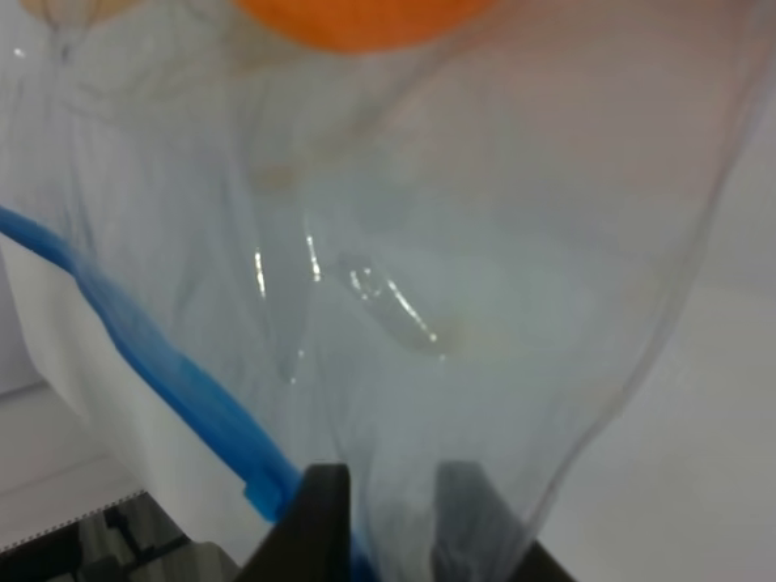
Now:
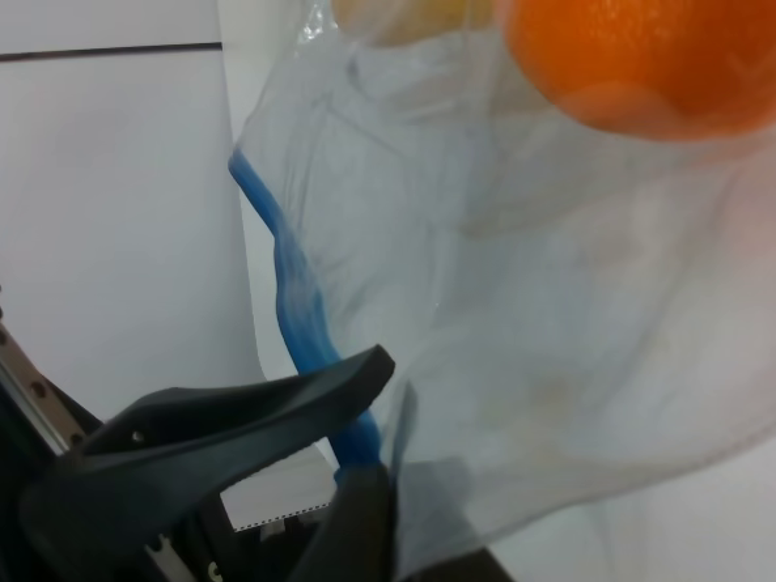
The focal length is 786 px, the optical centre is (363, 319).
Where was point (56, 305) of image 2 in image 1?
out of view
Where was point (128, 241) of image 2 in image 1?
out of view
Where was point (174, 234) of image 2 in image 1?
out of view
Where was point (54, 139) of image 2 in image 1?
out of view
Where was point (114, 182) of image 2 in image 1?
out of view
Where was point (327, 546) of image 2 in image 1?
on the gripper
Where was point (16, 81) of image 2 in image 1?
out of view
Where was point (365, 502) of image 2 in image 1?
on the gripper
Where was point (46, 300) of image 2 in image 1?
out of view
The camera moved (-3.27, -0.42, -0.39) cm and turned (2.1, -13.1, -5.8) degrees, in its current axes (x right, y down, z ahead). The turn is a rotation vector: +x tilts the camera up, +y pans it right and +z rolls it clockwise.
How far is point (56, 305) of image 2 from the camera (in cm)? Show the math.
In image 1: out of view, so can't triangulate
Depth ≈ 76.3 cm
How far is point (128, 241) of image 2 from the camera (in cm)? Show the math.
In image 1: out of view, so can't triangulate
Depth ≈ 75.7 cm
